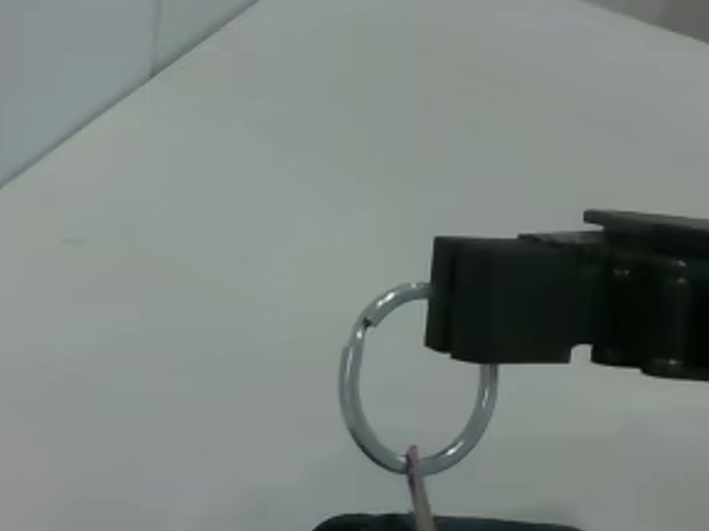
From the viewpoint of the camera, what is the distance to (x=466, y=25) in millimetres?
753

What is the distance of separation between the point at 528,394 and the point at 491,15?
10.91 inches

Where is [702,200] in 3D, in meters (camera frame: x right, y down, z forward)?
(0.152, -0.028, 0.666)

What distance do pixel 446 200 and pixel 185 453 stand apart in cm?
19.1

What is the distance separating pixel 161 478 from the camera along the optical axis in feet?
1.598

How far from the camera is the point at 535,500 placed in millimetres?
509

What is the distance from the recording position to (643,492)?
521 mm

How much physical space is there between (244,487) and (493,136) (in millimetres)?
251

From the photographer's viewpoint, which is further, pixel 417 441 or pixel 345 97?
pixel 345 97

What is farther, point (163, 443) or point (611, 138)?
point (611, 138)

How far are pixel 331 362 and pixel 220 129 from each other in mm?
146

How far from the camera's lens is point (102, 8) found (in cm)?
59.7

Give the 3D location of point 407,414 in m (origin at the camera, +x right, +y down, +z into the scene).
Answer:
(0.019, 0.053, 0.531)

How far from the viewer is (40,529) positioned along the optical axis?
0.461 metres

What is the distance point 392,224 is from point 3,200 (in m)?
0.156

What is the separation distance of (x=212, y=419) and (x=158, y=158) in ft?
0.491

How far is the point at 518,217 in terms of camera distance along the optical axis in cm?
63.4

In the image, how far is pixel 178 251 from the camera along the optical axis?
1.891 feet

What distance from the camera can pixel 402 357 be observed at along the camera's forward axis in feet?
1.814

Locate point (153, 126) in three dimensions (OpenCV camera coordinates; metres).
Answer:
(-0.085, -0.059, 0.636)
